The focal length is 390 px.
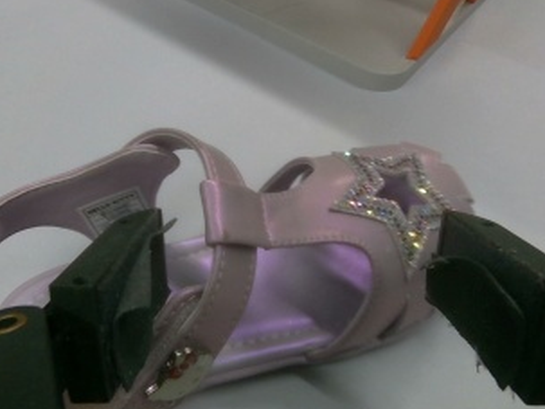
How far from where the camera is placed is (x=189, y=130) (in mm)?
204

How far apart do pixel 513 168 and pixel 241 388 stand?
0.599 ft

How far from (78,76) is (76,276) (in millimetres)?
195

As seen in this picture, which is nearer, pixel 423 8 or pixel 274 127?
pixel 274 127

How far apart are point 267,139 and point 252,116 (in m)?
0.019

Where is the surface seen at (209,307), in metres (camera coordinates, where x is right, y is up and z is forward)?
(-0.016, -0.026, 0.100)

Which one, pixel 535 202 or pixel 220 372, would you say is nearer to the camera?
pixel 220 372

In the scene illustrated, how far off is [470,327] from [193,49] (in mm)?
224

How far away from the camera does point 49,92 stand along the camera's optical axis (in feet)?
0.692

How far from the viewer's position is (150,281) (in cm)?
8.2

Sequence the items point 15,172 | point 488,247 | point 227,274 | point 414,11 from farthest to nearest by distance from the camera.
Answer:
point 414,11 > point 15,172 > point 227,274 > point 488,247

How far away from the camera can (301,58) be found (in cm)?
25.3

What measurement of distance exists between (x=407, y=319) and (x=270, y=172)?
0.094m

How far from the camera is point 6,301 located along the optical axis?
0.136 m

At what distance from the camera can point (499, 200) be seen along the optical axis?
20.0 centimetres

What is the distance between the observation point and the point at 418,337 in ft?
0.500

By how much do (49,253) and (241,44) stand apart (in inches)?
6.86

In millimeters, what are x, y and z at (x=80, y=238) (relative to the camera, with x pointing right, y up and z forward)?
(-80, -14, 161)

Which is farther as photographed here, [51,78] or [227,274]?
[51,78]

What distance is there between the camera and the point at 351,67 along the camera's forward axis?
9.40 inches

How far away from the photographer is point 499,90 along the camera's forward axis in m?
0.256

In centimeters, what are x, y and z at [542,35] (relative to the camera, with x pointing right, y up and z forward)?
(21.1, 13.2, 30.9)

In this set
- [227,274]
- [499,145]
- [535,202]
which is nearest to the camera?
[227,274]
